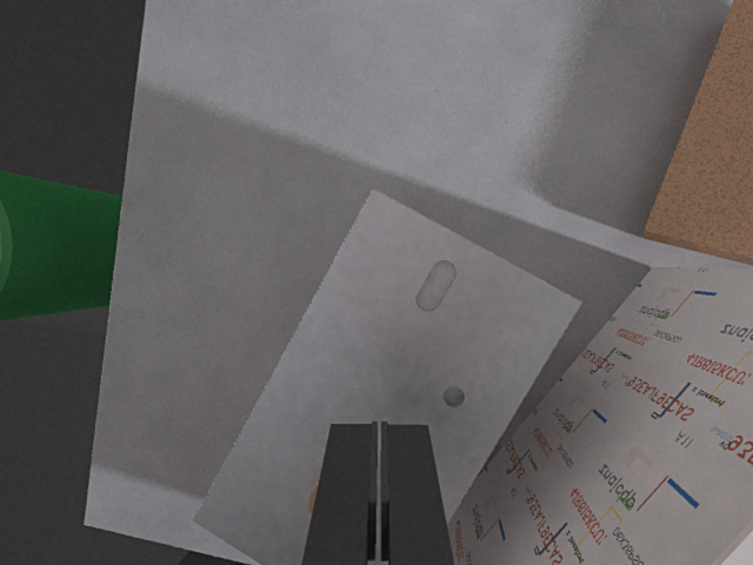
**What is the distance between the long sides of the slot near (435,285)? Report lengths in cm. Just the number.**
0.8

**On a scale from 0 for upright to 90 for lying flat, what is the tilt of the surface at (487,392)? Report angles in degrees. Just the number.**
90

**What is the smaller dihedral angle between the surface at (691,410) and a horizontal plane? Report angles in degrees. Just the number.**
90

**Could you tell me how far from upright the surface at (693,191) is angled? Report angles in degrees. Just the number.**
65

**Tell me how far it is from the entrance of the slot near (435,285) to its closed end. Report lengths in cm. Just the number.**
0.4

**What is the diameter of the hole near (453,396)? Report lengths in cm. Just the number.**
0.7

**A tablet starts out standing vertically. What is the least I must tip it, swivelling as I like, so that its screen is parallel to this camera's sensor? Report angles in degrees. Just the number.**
83

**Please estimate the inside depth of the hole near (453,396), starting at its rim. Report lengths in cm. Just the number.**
0.5

